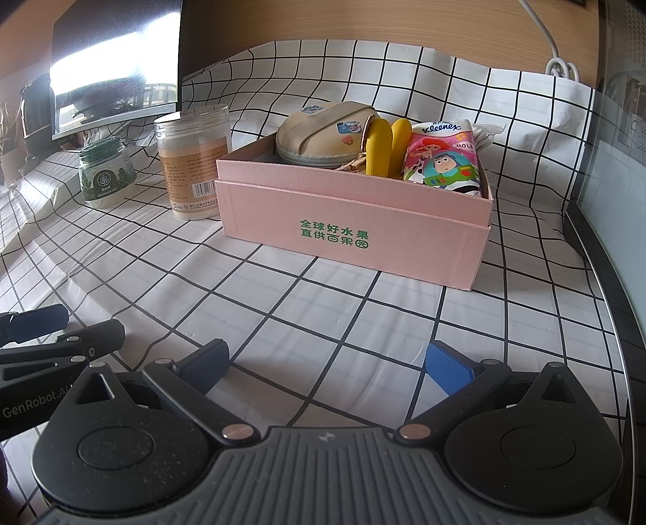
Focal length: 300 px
Which is further off, the dark monitor at (113, 61) or the cartoon-printed tissue pack at (442, 156)?
the dark monitor

What's the z-distance of the orange label at (194, 162) from the camera in m?
0.229 m

between the beige zip pouch at (323, 133) and the yellow soft toy at (388, 148) which is further from camera
the beige zip pouch

